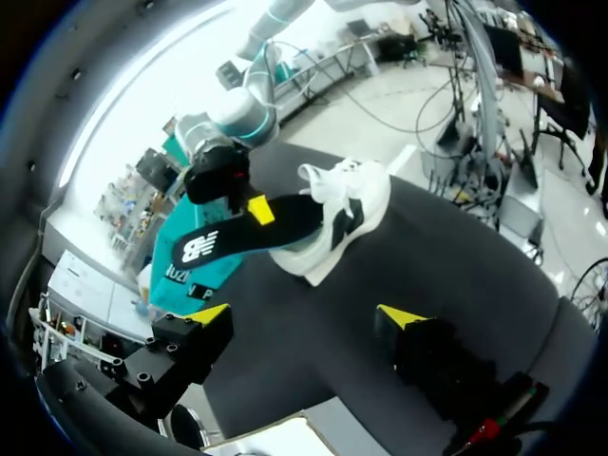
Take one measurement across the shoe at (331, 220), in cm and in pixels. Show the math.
True size ~ 24.5 cm
Opposite edges: (309, 282), (353, 160)
Size in pixels = sqrt((353 - 309)**2 + (282 - 160)**2) = 130 px
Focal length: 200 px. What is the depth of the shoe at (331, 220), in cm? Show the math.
Distance = focal length * true size / size in pixels = 200 * 24.5 / 130 = 37.7 cm
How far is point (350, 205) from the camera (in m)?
0.34
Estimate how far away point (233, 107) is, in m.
0.33
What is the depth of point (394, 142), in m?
1.59
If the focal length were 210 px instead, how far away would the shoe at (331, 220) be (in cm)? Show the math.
Distance = focal length * true size / size in pixels = 210 * 24.5 / 130 = 39.6 cm
